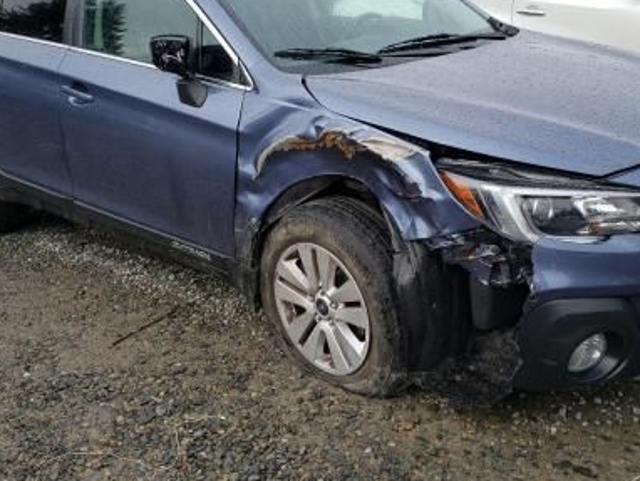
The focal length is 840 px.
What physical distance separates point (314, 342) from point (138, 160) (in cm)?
115

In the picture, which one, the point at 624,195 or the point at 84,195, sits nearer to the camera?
the point at 624,195

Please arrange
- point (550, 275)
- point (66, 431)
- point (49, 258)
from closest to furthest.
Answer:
point (550, 275) → point (66, 431) → point (49, 258)

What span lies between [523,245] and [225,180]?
1.25 m

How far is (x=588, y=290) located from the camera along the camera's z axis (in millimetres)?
2533

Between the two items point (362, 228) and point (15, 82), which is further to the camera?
point (15, 82)

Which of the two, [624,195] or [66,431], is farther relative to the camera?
[66,431]

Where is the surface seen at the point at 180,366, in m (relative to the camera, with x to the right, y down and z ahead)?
(-0.57, 0.51, 3.45)

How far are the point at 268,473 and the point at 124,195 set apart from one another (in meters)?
1.56

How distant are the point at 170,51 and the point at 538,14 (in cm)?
421

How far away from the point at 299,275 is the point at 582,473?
3.81ft

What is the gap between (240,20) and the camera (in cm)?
329

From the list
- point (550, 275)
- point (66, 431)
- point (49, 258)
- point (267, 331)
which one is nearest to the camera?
point (550, 275)

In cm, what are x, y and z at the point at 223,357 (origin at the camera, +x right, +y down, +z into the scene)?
(-40, 48, 351)

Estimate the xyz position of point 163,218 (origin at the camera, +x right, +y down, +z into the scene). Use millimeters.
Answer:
(-678, -96, 3614)

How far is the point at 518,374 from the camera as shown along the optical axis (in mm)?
2682

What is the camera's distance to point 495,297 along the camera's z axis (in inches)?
105

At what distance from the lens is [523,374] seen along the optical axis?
8.79 feet

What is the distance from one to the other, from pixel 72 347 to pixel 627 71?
2.61 metres

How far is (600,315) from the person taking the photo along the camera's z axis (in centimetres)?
255

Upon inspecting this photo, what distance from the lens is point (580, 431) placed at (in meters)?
2.96

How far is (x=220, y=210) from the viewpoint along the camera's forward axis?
131 inches

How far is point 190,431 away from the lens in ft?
9.86
